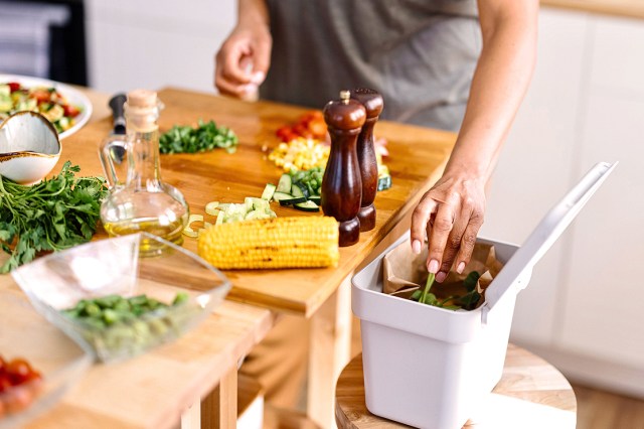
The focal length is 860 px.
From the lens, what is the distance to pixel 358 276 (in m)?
1.39

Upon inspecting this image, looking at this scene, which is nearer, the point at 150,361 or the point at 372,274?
the point at 150,361

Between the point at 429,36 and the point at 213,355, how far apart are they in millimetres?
1280

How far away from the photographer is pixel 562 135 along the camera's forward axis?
283 centimetres

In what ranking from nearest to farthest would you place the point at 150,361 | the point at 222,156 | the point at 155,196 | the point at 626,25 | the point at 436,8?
the point at 150,361 → the point at 155,196 → the point at 222,156 → the point at 436,8 → the point at 626,25

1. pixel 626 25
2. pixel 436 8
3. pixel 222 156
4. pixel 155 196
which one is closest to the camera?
pixel 155 196

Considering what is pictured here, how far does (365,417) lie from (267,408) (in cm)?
82

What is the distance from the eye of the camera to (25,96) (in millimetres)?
2035

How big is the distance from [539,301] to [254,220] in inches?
73.2

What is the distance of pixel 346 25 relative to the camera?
216 cm

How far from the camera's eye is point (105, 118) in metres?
2.01

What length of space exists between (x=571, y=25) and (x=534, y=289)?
0.89 m

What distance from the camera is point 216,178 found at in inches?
65.0

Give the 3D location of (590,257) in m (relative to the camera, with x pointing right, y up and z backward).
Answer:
(0.89, -0.14, -2.88)

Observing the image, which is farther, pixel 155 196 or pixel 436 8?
pixel 436 8

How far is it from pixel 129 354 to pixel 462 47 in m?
1.37

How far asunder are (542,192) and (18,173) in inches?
74.7

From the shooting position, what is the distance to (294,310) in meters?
1.21

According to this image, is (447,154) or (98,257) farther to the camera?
(447,154)

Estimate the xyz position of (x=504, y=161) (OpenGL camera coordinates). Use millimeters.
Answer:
(615, 178, -2912)

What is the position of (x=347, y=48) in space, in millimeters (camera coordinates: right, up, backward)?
(64, 416, -2172)

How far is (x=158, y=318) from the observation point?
3.49 ft

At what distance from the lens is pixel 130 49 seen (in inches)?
144
